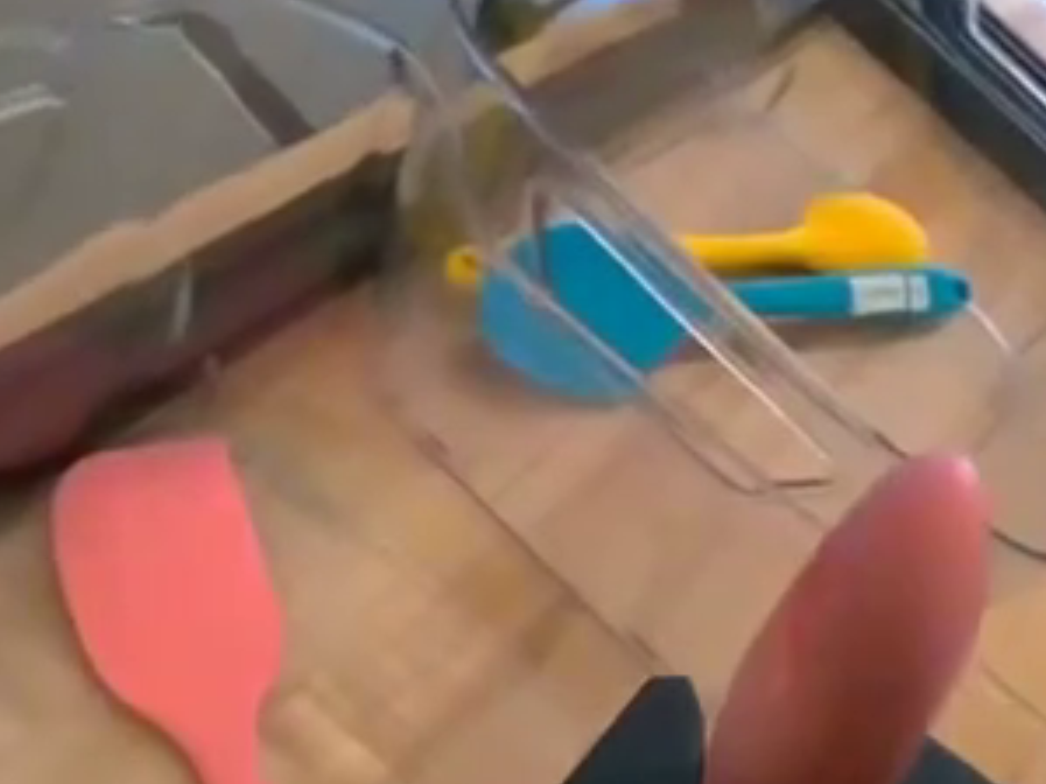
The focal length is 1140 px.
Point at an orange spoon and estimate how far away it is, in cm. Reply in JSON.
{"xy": [858, 656], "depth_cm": 7.2}
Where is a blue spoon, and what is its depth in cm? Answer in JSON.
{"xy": [904, 295], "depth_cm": 38.2}
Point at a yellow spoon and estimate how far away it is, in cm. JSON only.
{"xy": [858, 229], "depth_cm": 38.4}
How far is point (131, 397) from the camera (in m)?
0.244
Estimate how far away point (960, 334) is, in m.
0.406
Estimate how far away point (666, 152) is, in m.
0.374
